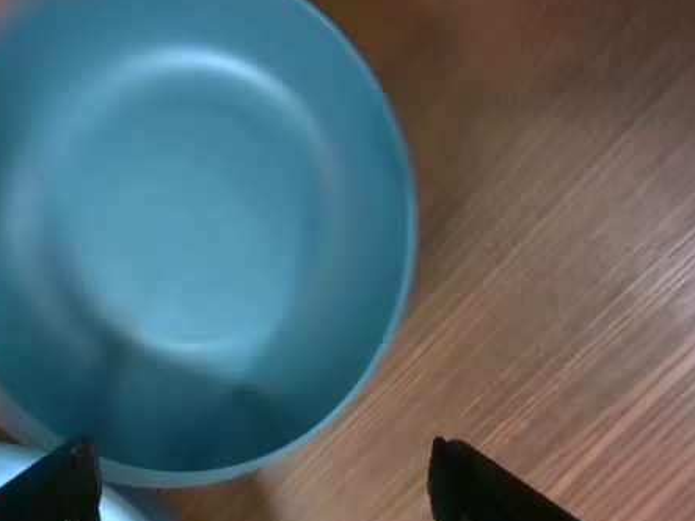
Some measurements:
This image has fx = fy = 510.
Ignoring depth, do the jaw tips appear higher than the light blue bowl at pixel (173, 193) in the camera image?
no
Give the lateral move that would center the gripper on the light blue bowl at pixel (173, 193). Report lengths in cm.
5 left
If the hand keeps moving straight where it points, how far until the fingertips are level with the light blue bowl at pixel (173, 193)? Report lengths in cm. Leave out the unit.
16
